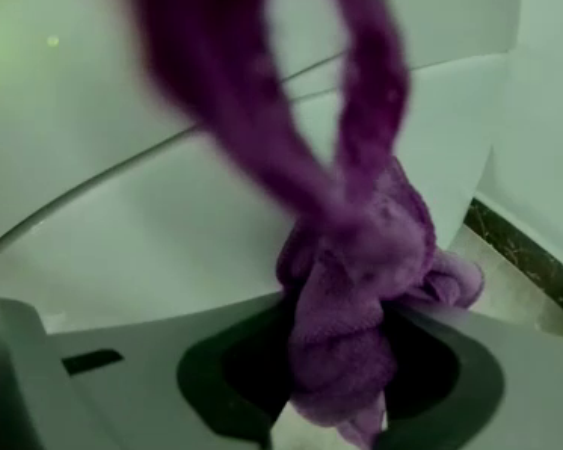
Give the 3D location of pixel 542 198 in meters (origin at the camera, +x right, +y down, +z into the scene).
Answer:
(0.435, -0.021, 0.229)

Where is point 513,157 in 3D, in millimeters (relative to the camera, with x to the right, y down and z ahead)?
(399, -101, 255)

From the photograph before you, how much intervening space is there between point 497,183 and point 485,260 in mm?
185

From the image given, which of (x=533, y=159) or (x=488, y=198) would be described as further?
(x=488, y=198)

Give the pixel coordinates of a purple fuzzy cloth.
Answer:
[338, 278]

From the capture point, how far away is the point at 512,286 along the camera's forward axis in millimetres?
333

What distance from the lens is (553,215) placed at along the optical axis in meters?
0.219

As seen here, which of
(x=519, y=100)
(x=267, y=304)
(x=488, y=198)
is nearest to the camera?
(x=267, y=304)

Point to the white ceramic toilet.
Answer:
(80,141)

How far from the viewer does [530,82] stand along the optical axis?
0.540ft

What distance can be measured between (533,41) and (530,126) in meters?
0.137

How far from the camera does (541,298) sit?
0.289 metres

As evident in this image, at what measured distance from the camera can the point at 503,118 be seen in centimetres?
24.0

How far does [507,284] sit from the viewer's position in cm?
33.9

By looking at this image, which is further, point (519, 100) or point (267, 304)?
point (519, 100)

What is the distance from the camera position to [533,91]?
16.7cm

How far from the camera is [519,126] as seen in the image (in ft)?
0.714

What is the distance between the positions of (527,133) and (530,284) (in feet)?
1.101

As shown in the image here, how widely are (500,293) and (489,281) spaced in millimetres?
35
